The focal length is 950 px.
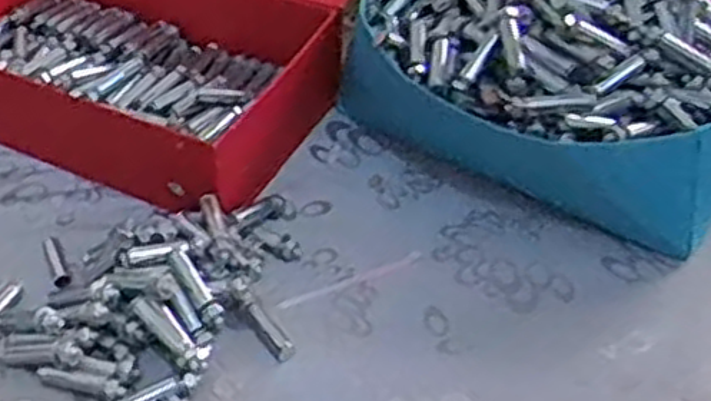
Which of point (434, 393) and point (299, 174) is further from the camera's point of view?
point (299, 174)

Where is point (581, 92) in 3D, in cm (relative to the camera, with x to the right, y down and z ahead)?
(14.2, -6.9, 61.2)

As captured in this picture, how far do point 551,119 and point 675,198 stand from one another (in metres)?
0.096

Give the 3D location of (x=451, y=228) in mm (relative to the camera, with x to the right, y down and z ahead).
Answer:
(65, 19, 664)

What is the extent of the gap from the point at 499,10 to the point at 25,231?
1.166ft

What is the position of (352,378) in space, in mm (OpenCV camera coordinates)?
(-2, 103, 560)

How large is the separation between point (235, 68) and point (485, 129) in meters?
0.234

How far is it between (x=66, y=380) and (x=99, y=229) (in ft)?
0.432

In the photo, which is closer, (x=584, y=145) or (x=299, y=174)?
(x=584, y=145)

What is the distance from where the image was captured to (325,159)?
0.714 metres

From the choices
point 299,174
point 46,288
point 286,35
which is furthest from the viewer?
point 286,35

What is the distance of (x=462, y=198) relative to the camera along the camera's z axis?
687mm

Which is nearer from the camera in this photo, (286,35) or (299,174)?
(299,174)

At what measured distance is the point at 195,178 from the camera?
0.628 m

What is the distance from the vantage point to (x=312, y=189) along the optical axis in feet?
2.246

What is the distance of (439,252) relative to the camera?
639 millimetres

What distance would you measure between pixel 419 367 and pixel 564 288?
117mm

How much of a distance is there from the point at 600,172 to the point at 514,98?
0.238 ft

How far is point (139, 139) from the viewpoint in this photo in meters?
0.628

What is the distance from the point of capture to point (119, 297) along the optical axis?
1.866ft

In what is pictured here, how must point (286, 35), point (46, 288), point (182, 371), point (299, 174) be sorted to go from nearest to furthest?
point (182, 371) → point (46, 288) → point (299, 174) → point (286, 35)

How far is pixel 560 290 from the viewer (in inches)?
24.52

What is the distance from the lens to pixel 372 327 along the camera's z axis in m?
0.592
